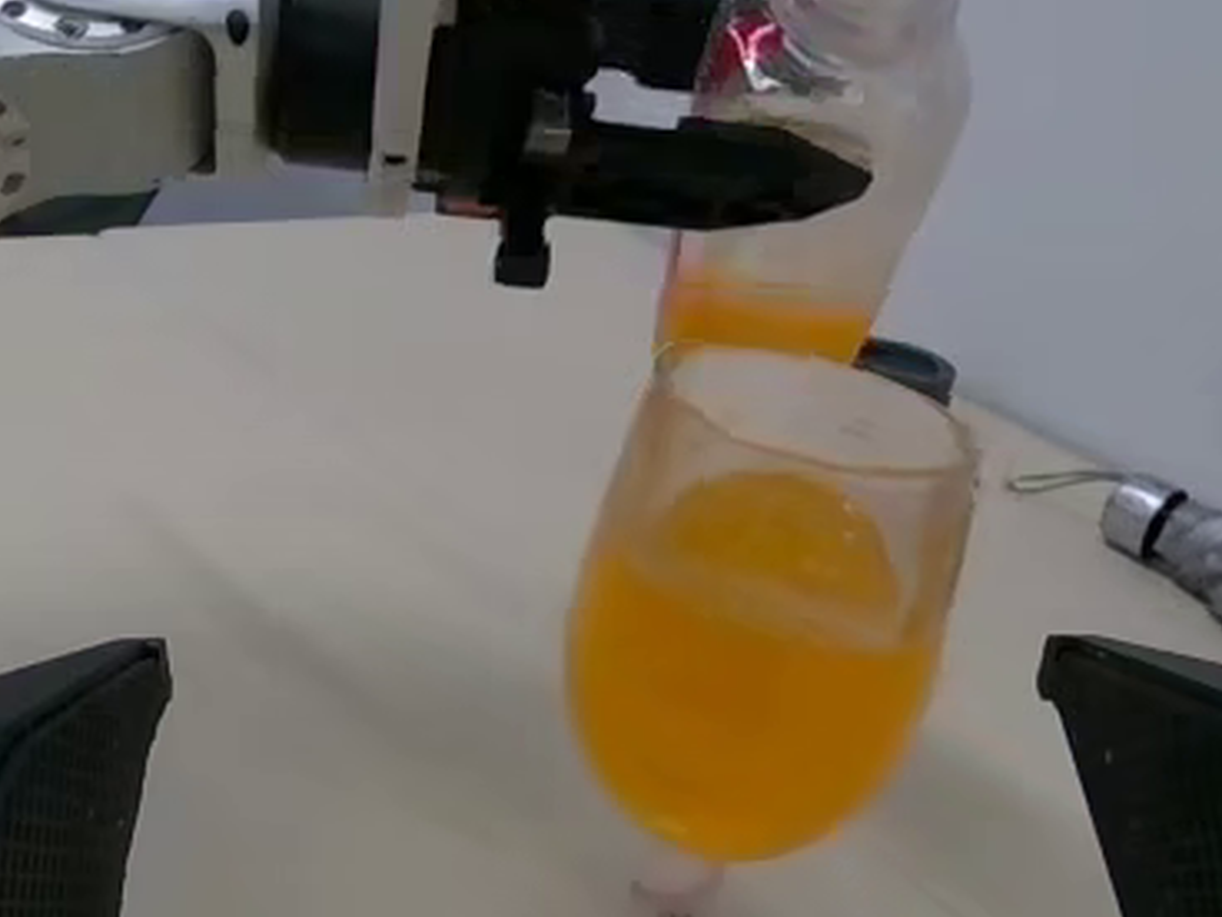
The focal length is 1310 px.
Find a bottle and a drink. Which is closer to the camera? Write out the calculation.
Bottle: pixel (841, 54), depth ≈ 28.2 cm
Drink: pixel (752, 656), depth ≈ 21.7 cm
Depths: 21.7 < 28.2
Answer: drink
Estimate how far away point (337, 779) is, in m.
0.381
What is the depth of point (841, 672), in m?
0.217
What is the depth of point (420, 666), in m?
0.436
